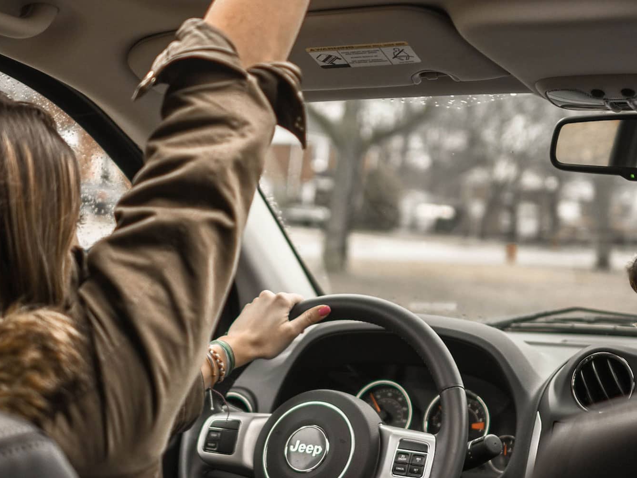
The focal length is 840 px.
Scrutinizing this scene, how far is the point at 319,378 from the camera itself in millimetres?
2827

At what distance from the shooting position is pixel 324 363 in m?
2.81

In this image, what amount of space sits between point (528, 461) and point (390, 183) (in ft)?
52.0

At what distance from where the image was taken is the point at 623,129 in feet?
7.92

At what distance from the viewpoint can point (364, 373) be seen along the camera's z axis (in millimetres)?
2786

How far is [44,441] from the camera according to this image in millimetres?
967

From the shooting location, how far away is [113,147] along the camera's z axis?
299 centimetres

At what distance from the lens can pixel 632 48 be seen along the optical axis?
2.09 metres

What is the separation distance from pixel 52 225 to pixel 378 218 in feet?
56.2

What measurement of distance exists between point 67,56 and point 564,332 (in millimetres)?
1821

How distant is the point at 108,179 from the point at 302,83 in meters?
0.78

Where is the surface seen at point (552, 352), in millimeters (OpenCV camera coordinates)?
(747, 361, 2659)

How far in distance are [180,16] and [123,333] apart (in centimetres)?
151

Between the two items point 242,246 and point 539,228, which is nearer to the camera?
point 242,246

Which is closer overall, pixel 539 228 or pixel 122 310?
pixel 122 310

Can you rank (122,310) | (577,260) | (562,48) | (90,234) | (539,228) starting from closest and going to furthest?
(122,310) < (562,48) < (90,234) < (577,260) < (539,228)

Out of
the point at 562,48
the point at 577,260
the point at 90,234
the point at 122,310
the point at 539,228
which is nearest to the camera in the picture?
the point at 122,310

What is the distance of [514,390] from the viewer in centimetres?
244

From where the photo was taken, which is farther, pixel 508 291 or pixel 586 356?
pixel 508 291

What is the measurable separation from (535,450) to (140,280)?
1519 millimetres

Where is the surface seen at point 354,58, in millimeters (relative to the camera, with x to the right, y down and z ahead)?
(109, -541, 2514)

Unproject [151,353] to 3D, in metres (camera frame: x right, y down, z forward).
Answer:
(-0.22, 0.15, 1.09)

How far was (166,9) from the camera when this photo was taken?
2351 mm
